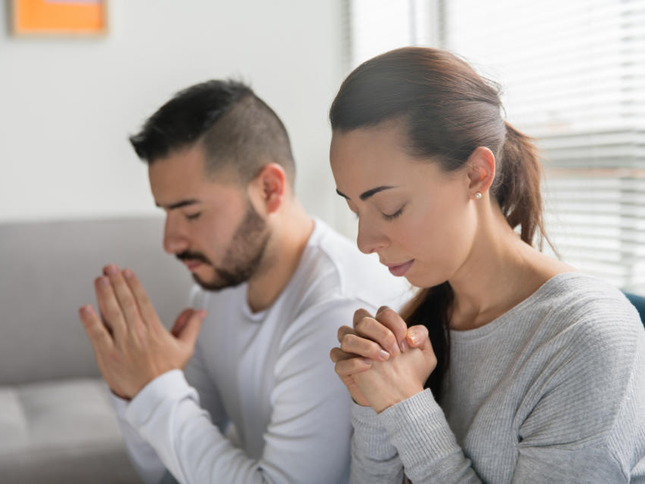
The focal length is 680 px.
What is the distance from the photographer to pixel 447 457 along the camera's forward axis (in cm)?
87

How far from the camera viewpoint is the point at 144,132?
1396 mm

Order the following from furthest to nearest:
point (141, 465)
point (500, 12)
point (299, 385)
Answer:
point (500, 12)
point (141, 465)
point (299, 385)

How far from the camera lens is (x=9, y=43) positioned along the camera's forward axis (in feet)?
8.28

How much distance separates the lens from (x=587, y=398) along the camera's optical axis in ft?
2.55

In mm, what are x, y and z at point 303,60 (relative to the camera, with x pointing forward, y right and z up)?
(2960, -82, 785)

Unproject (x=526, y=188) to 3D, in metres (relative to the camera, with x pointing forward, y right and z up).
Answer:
(1.03, 0.31, 0.08)

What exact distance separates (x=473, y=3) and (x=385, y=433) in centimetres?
162

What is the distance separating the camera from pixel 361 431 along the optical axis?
1.03m

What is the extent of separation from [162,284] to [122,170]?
49cm

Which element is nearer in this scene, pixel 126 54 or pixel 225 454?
pixel 225 454

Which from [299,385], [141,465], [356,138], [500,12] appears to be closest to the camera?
[356,138]

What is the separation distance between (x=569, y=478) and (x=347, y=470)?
1.64ft

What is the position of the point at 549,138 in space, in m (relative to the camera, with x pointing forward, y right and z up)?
(1.88, 0.62, 0.28)

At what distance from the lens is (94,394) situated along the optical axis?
7.42 ft

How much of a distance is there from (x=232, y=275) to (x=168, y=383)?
28 centimetres

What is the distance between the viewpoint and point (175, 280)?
8.70 ft

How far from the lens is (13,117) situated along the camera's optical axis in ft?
8.35

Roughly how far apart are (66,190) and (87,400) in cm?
87

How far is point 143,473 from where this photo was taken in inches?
56.3

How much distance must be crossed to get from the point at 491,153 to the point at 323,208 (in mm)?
2152

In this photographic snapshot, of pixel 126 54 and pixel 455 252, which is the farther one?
pixel 126 54

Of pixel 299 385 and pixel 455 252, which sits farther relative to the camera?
pixel 299 385
